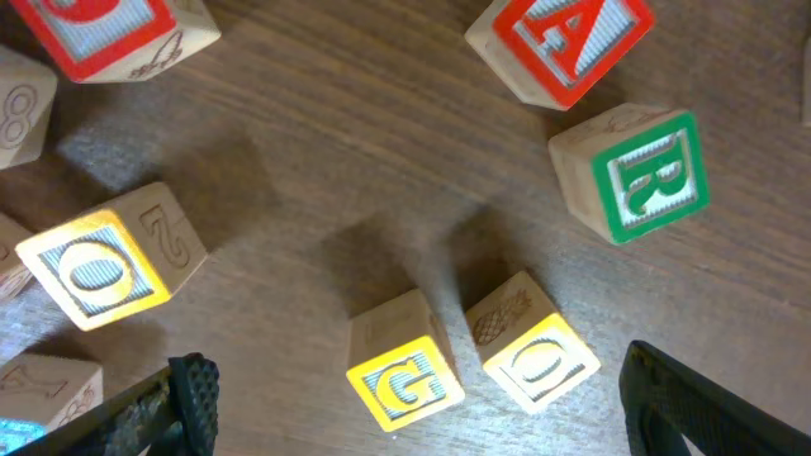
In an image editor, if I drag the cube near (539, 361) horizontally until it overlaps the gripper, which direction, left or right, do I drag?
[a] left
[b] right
[a]
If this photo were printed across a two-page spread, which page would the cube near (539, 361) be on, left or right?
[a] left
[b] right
[b]
